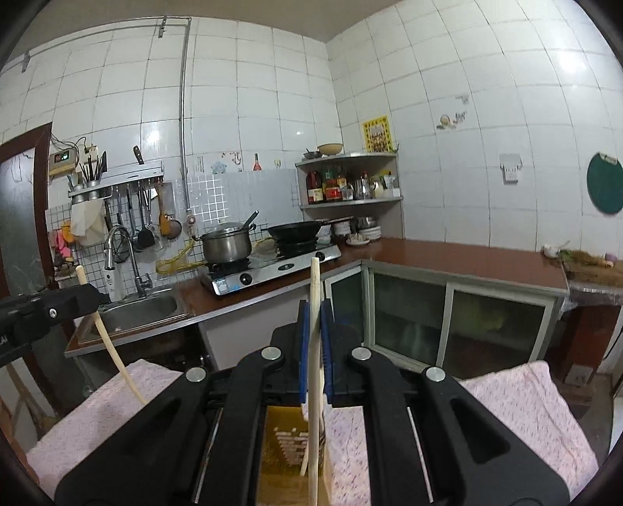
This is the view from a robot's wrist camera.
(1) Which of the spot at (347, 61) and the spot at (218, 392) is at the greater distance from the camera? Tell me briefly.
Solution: The spot at (347, 61).
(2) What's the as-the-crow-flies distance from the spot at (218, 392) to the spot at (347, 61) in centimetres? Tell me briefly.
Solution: 235.0 centimetres or so.
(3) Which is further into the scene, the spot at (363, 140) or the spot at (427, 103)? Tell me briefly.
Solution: That's the spot at (363, 140).
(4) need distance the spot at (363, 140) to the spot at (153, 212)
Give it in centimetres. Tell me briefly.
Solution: It comes to 160.7 centimetres.
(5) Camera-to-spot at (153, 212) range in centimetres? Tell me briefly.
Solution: 110.3 centimetres from the camera.
